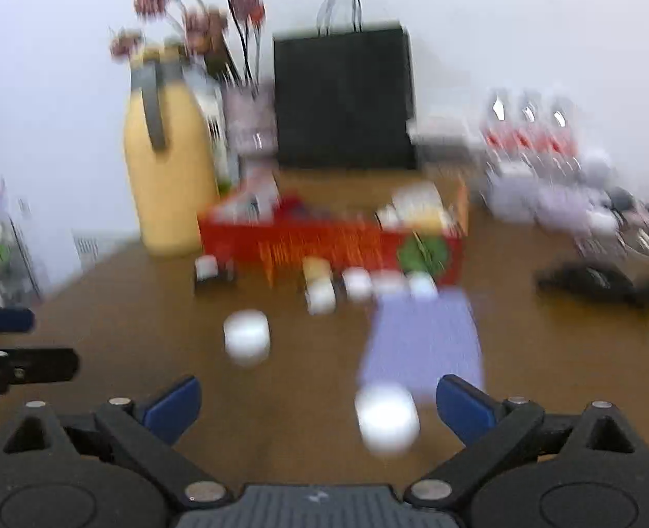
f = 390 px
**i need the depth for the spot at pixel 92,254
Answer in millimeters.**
About 1262 millimeters

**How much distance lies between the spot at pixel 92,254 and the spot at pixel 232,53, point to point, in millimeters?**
About 973 millimeters

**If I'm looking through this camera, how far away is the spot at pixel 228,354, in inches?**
About 13.5 inches

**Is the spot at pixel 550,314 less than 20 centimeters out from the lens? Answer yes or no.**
No

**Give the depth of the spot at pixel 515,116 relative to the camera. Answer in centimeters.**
About 63.0 centimeters

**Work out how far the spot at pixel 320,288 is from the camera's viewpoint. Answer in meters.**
About 0.407 meters

